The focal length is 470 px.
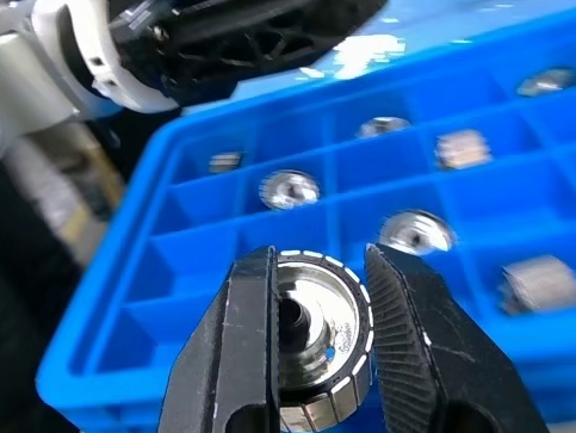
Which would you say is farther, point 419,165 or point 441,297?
point 419,165

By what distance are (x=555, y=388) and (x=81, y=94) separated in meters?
0.21

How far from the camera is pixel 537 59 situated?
0.27 meters

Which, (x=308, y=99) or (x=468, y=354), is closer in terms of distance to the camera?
(x=468, y=354)

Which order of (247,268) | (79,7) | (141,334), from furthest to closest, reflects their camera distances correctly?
(141,334)
(79,7)
(247,268)

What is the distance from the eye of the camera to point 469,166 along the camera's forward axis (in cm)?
22.7

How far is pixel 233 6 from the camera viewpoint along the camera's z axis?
0.14m

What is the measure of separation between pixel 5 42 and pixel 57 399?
0.15 metres

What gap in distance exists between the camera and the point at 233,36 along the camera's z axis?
145mm

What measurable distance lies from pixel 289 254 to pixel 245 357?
43mm

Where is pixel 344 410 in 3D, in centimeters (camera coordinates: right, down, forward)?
(1.1, 3.8, 9.3)

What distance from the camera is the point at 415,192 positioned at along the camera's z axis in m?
0.23

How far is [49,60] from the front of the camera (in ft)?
0.63

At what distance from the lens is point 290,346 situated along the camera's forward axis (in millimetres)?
92

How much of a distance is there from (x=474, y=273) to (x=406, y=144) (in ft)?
0.32

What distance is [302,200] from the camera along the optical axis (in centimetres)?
25.5

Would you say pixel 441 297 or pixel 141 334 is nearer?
pixel 441 297

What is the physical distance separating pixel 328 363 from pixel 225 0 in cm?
10.8

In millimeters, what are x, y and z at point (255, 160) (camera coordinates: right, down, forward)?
(-22, -38, 315)

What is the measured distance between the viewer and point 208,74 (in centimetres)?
16.1

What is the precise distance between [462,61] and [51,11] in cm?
21.9

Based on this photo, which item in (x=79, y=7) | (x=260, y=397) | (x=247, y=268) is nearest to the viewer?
(x=260, y=397)

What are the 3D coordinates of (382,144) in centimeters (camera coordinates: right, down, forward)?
(5.2, -3.9, 26.1)
